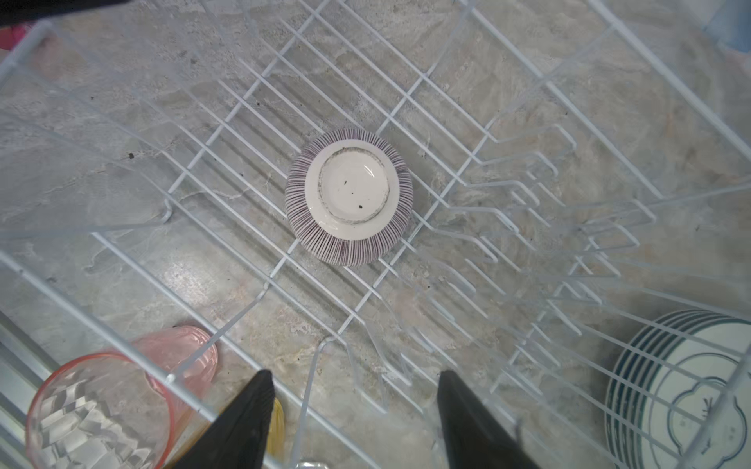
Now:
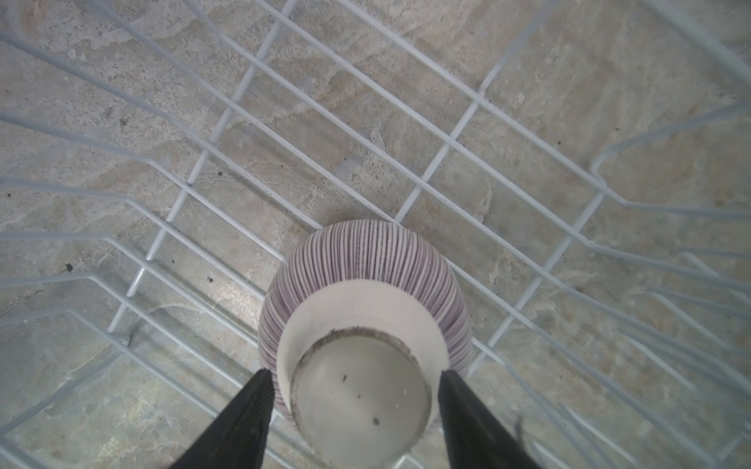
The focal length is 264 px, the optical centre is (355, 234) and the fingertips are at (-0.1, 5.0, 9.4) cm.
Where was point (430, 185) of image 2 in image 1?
[394, 119]
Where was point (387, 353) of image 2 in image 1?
[368, 167]
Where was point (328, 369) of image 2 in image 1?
[338, 174]
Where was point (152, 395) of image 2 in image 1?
[182, 259]
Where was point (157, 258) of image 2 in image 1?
[203, 156]
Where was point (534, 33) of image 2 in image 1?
[455, 51]
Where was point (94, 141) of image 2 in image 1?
[169, 70]
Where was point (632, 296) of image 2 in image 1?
[509, 210]
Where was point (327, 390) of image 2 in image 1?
[336, 185]
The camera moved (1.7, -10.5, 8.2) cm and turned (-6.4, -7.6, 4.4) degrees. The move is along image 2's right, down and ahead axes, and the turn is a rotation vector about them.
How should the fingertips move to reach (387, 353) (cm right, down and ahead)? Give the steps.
In image 1: (368, 167)
Lens distortion: small
Without the rotation = (368, 167) rotated by (6.4, 7.6, -4.4) degrees = (398, 131)
Shift in y = 131 - 353 = -222 px
Pixels from centre = 131 - 234 = -103 px
Depth = (focal length · move down - pixels from centre · move ahead) / shift = (264 · (-10.5) - (-103) · 8.2) / (-222) = (-2772 - (-844.6)) / (-222) = -1927.4 / (-222) = 8.7 cm
Right of the camera ≈ 1.1 cm
Down from the camera ≈ 3.7 cm
From the fingertips = (right, down, depth) - fingertips = (1.1, 3.7, 8.7) - (-0.1, 5.0, 9.4) = (1.2, -1.3, -0.7) cm
Between the fingers? maybe
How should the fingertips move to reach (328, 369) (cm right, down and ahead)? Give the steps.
In image 1: (338, 174)
Lens distortion: small
Without the rotation = (338, 174) rotated by (6.4, 7.6, -4.4) degrees = (367, 142)
Shift in y = 142 - 369 = -227 px
Pixels from centre = 142 - 234 = -92 px
Depth = (focal length · move down - pixels from centre · move ahead) / shift = (264 · (-10.5) - (-92) · 8.2) / (-227) = (-2772 - (-754.4)) / (-227) = -2017.6 / (-227) = 8.9 cm
Right of the camera ≈ -0.9 cm
Down from the camera ≈ 4.3 cm
From the fingertips = (right, down, depth) - fingertips = (-0.9, 4.3, 8.9) - (-0.1, 5.0, 9.4) = (-0.8, -0.7, -0.5) cm
Between the fingers? yes
